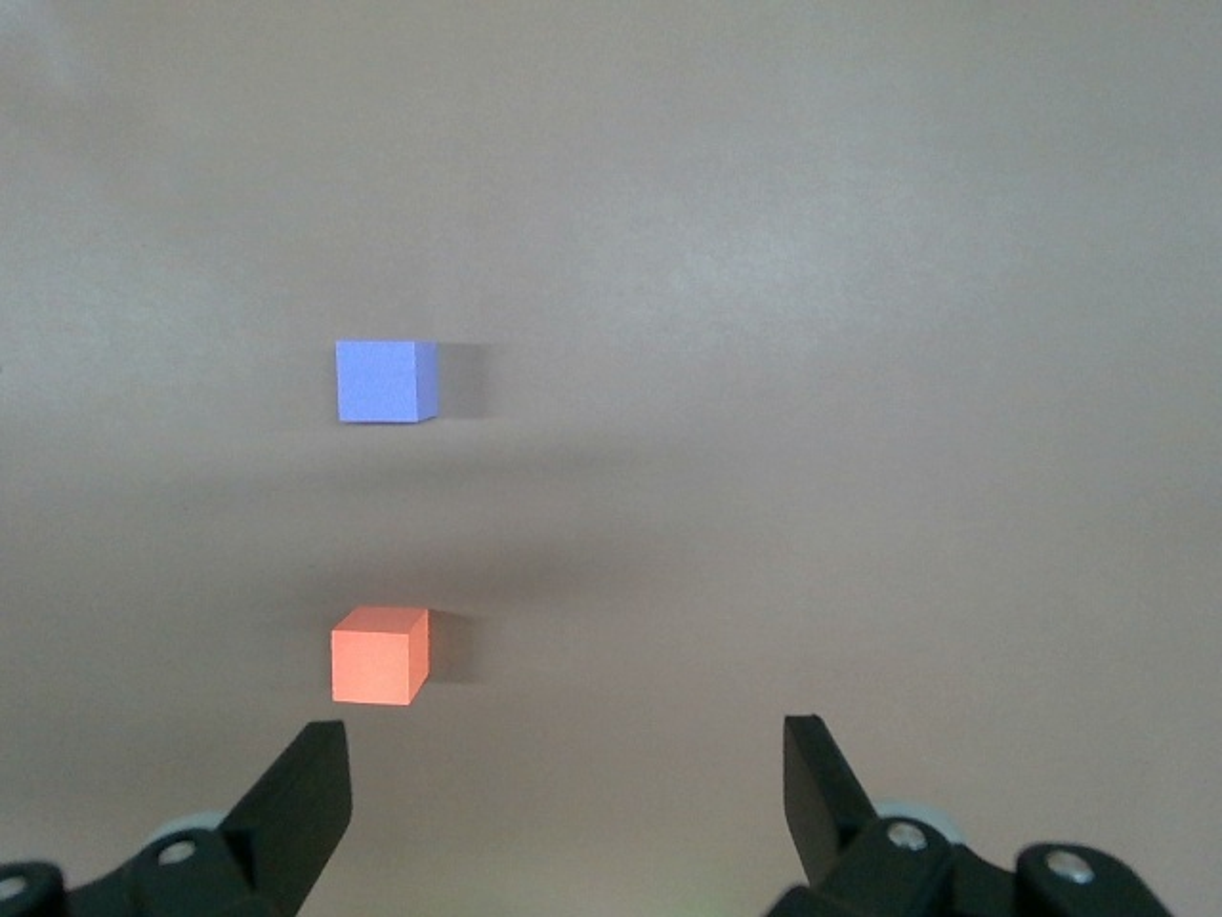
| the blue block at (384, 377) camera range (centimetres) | 54.8 |
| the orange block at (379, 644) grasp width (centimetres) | 7.6 |
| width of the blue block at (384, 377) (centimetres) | 7.3 |
